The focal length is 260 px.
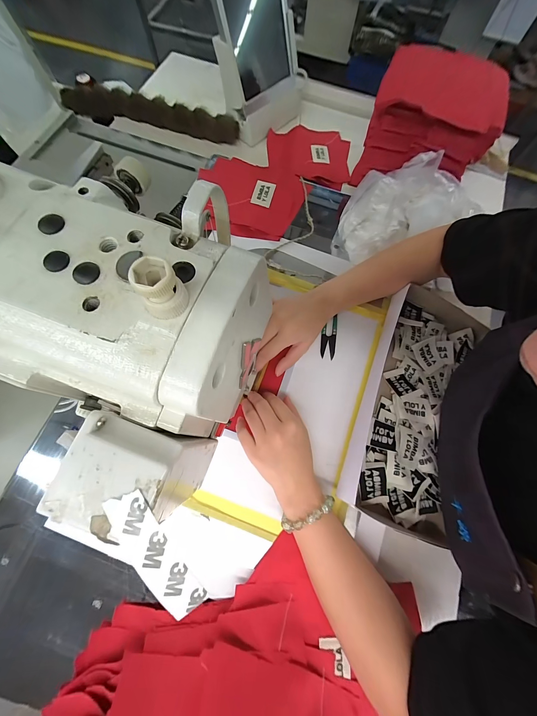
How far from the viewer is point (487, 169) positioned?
55.6 cm

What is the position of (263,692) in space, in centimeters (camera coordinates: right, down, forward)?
(-0.5, 31.8, 25.0)

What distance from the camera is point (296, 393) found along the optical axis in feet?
1.23

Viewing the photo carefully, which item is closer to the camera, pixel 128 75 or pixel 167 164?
pixel 167 164

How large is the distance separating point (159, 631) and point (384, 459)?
0.31 m

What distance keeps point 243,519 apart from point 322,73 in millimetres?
2743

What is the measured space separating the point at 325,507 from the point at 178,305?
0.903 feet

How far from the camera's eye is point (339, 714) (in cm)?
26.1

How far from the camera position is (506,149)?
59.8cm

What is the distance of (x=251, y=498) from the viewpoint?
0.34 m

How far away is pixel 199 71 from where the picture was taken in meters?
0.60

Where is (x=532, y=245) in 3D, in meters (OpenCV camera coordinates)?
(0.299, -0.128, 0.298)

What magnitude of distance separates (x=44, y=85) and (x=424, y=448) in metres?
1.09

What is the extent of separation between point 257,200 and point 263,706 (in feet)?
2.11

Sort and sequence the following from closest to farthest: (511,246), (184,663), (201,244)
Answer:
(201,244), (184,663), (511,246)

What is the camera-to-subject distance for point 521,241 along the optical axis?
0.988 ft

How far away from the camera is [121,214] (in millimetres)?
136

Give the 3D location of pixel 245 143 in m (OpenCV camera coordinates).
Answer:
(-0.047, -0.434, 0.532)

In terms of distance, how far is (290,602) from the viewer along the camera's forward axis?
0.30 m

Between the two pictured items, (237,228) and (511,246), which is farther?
(237,228)

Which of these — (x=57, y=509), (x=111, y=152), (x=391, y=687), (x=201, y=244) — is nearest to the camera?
(x=57, y=509)

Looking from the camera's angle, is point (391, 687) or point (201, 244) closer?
point (201, 244)

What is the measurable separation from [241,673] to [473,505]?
0.28m
